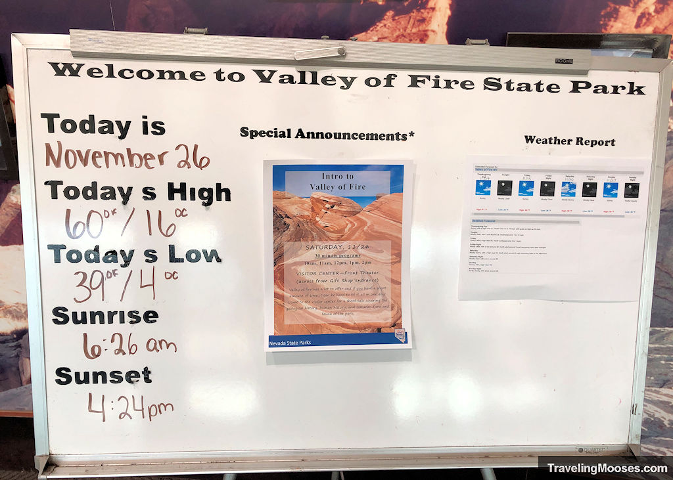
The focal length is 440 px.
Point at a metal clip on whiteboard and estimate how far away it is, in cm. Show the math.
Location: (320, 53)
Opposite edges: (294, 56), (345, 50)
Size in pixels = √((345 − 294)² + (56 − 50)²) = 51 px
Physical size ≈ 7.6 cm
Depth = focal length × physical size / size in pixels = 440 × 7.6 / 51 = 65.6 cm
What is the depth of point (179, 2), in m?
0.827
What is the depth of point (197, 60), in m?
0.642
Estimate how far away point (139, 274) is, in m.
0.665
